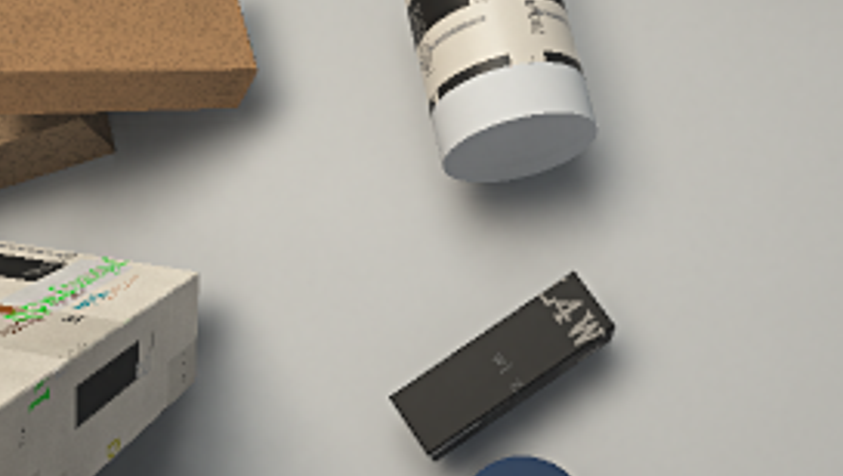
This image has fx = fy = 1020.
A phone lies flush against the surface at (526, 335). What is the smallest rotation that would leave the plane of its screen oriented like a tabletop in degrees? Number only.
0

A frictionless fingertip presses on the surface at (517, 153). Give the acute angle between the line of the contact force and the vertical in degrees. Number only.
90

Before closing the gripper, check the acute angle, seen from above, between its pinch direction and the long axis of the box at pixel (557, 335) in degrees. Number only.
32

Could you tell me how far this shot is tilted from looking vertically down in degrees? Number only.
18

